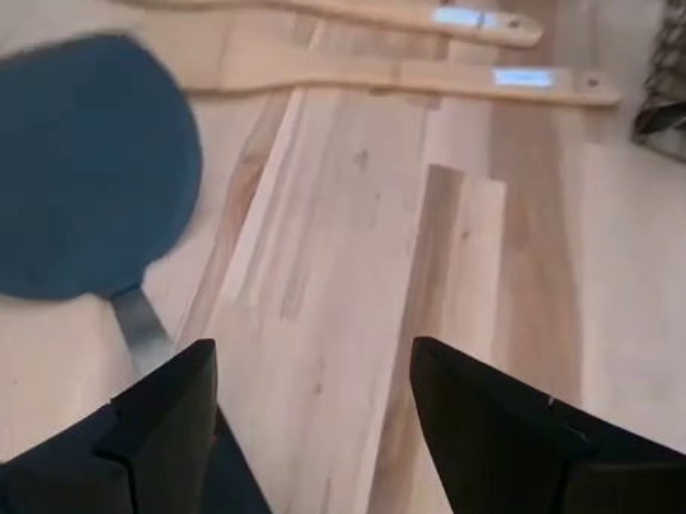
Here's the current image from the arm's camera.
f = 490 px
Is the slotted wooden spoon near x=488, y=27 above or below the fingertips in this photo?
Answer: above
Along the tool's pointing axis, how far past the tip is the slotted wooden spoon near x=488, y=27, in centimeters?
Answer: 26.2
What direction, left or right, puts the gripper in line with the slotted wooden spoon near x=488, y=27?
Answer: right
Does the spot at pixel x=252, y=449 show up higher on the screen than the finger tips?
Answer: no
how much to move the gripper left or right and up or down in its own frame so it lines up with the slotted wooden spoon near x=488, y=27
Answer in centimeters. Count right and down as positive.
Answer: 12.9, -9.4
